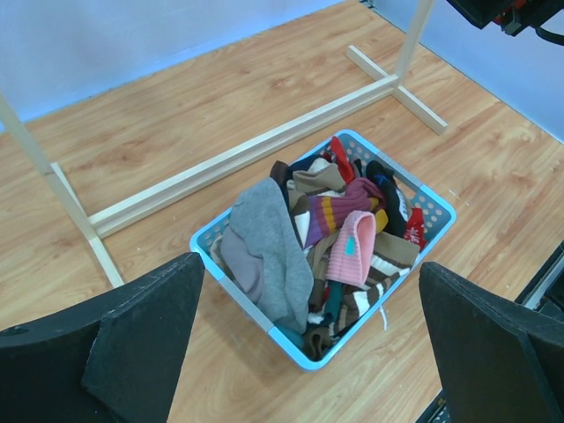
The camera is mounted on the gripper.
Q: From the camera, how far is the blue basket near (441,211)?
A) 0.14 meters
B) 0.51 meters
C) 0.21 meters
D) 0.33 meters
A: B
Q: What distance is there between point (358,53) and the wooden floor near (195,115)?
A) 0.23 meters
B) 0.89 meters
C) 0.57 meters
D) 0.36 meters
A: D
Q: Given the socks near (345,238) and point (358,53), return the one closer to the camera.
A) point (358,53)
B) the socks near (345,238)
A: B
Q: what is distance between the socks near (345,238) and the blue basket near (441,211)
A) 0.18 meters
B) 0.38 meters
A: A
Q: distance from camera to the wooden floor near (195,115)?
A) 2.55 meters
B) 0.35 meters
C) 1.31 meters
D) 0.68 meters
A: D
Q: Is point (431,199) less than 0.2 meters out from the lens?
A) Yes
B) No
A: B
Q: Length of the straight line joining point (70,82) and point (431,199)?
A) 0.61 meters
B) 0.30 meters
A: A
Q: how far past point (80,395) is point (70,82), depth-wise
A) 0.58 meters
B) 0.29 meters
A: A
